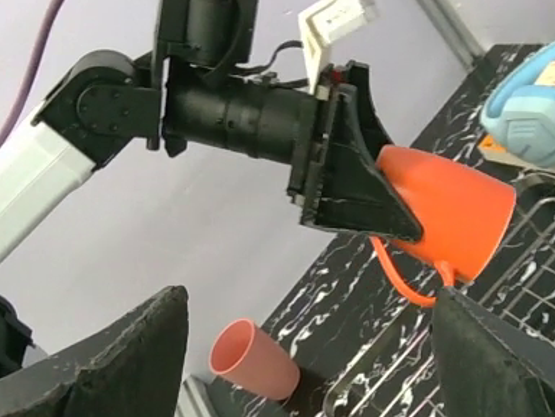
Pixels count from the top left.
[request] When the pink cup at (245, 357) and the orange-red mug at (460, 205) are slid together sideways, which edge of the pink cup at (245, 357) makes contact, left or right?
[reply] Right
[request] First claim: the pink cup at (245, 357) is nearer the camera than the orange-red mug at (460, 205). Second claim: the orange-red mug at (460, 205) is nearer the camera than the pink cup at (245, 357). Which is true, the first claim or the second claim?
[reply] The second claim
[request] If the orange-red mug at (460, 205) must end up exactly halfway across the photo, which way does it travel, left or right?
[reply] Left
[request] Of the pink cup at (245, 357) and the orange-red mug at (460, 205), is the orange-red mug at (460, 205) the one that isn't nearer the camera?
[reply] No
[request] Counting pixel rows from the top of the image, which of the orange-red mug at (460, 205) or the pink cup at (245, 357) has the lower row index?
[reply] The orange-red mug
[request] If a waterline drawn on the image rose steadily from its bottom edge, which of the pink cup at (245, 357) or the orange-red mug at (460, 205) would it reach last?
[reply] The orange-red mug
